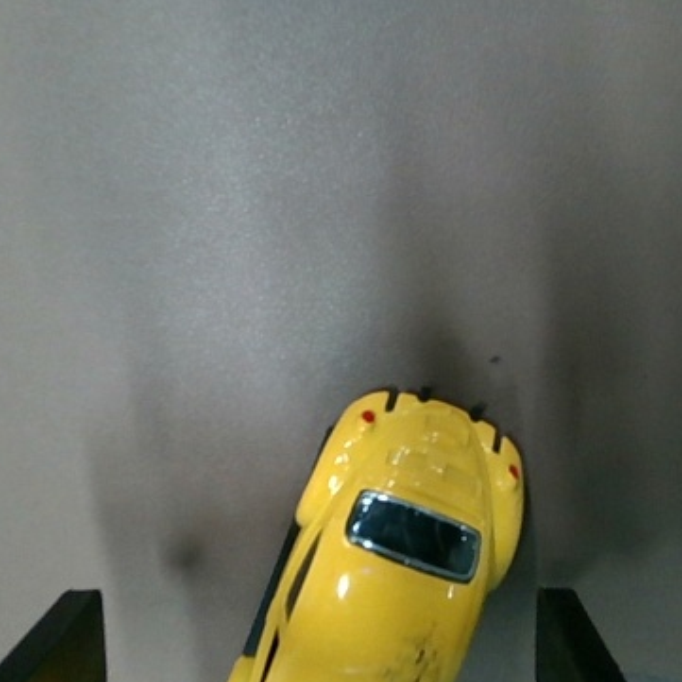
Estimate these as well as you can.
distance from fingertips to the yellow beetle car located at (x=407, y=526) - 4.5 centimetres
